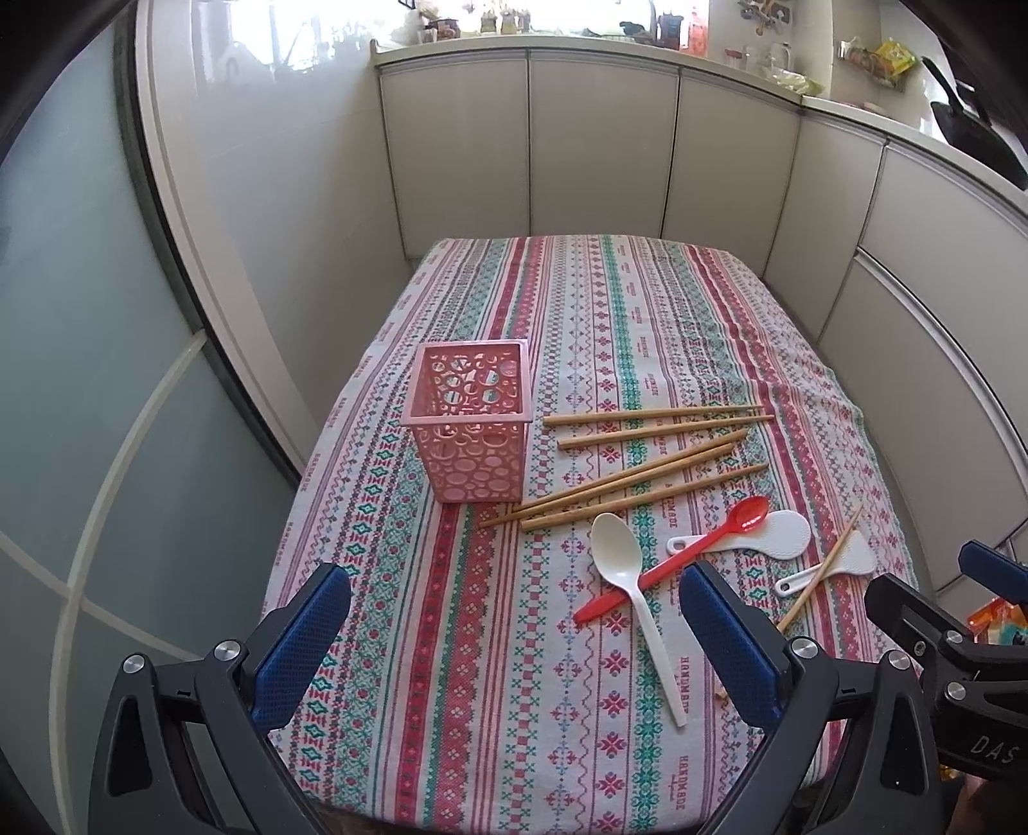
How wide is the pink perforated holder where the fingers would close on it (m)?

0.076 m

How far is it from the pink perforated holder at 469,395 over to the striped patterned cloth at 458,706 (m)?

0.227 m

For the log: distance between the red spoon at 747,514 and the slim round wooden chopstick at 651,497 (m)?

0.088 m

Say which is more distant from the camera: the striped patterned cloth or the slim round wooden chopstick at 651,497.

the slim round wooden chopstick

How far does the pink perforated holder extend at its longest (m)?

0.120 m

